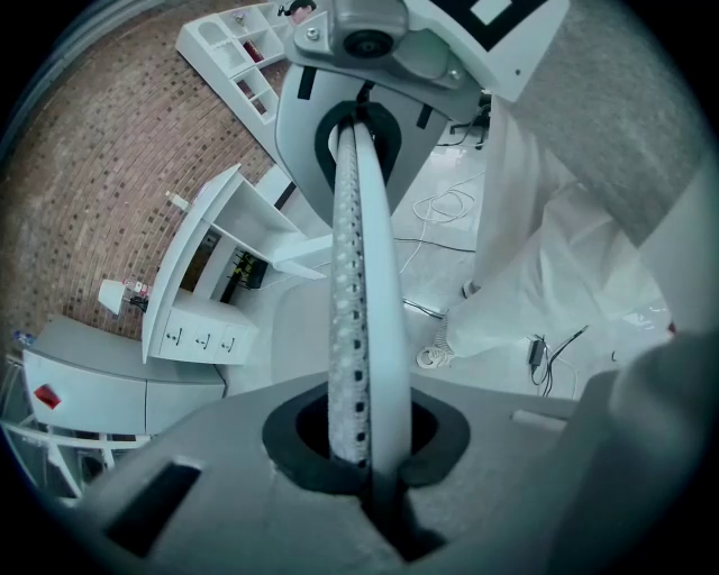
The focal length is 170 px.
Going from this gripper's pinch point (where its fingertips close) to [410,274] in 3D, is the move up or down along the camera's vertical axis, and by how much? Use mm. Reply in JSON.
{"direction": "up", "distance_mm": 100}

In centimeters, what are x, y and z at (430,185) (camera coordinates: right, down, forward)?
(52.0, -71.0, 108.7)

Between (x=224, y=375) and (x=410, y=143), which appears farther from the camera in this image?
(x=224, y=375)

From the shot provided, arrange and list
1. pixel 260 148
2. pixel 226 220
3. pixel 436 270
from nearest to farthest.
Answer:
1. pixel 436 270
2. pixel 226 220
3. pixel 260 148

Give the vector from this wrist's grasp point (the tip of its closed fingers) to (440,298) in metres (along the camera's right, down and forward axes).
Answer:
(0.408, 0.025, 0.708)

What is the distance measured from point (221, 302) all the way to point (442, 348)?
171.6 cm

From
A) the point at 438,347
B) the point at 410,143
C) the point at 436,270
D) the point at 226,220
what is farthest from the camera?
the point at 226,220

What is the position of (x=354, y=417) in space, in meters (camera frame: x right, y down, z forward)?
(-0.002, 0.052, 0.056)

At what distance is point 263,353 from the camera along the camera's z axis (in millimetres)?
1109

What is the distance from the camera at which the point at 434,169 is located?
1.136 m

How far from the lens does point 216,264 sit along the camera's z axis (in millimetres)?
1123

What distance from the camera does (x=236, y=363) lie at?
1063mm

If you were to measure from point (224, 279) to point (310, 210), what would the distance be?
42.22 inches

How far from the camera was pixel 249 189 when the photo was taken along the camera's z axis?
857mm

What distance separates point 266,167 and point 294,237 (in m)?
0.968

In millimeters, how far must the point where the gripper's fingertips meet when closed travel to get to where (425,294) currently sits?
815

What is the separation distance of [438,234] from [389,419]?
3.479ft

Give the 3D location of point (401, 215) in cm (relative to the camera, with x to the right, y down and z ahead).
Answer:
(28.4, -45.9, 108.3)

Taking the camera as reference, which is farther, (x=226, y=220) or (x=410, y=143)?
(x=226, y=220)

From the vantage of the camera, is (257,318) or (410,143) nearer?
(410,143)

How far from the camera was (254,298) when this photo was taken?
4.409 ft

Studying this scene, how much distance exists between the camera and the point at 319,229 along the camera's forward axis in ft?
4.396

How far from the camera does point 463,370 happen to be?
0.661 m

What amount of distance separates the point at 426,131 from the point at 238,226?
1.585 meters

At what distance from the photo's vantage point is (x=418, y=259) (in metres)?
0.935

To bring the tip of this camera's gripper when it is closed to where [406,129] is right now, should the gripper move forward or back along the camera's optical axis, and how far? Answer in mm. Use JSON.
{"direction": "back", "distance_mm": 39}

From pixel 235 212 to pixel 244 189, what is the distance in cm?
37.6
